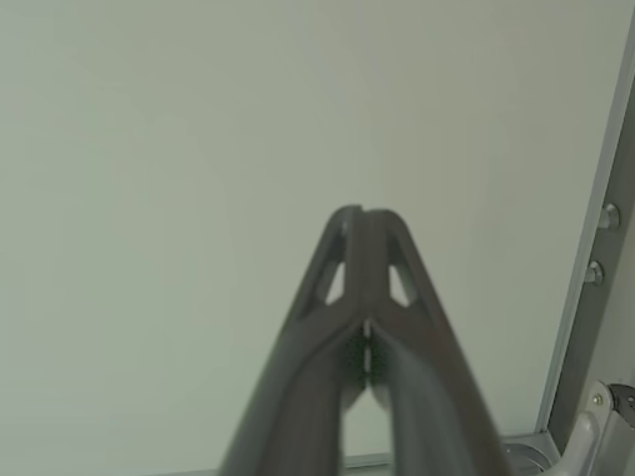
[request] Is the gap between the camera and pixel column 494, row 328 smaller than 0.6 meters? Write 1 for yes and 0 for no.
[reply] 0
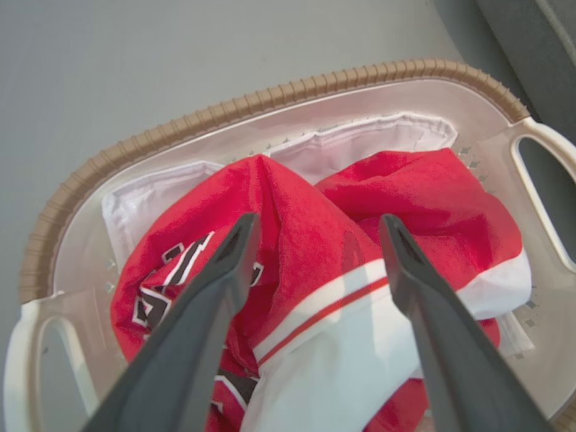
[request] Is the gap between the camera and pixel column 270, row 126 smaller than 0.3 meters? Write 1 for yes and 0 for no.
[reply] 1
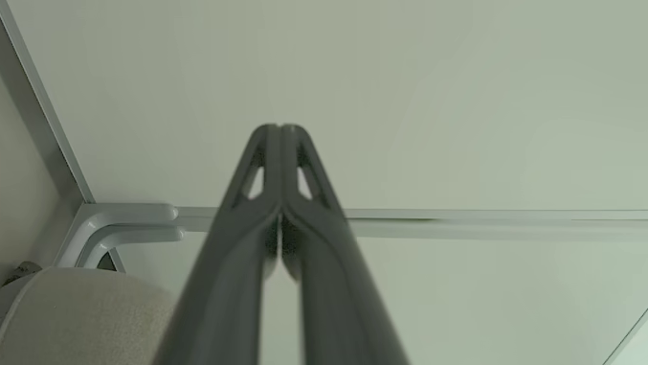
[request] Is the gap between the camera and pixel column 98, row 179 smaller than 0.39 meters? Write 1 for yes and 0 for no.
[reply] 0
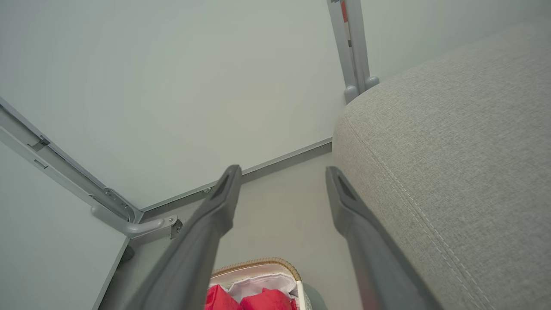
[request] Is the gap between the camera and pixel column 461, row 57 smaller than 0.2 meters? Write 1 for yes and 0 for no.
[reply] 0
